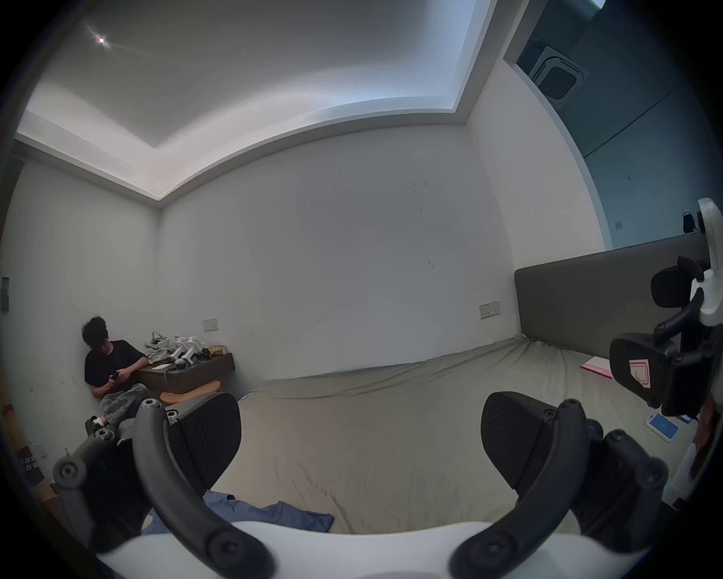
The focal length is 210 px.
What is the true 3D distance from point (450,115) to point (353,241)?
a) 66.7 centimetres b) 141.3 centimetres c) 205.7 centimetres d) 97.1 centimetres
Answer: b) 141.3 centimetres
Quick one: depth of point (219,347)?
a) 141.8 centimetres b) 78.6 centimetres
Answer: a) 141.8 centimetres
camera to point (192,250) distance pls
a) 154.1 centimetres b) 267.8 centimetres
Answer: a) 154.1 centimetres
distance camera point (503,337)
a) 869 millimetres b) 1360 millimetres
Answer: b) 1360 millimetres
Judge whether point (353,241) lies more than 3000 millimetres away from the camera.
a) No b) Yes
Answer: a) No
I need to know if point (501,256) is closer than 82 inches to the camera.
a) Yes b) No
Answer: a) Yes
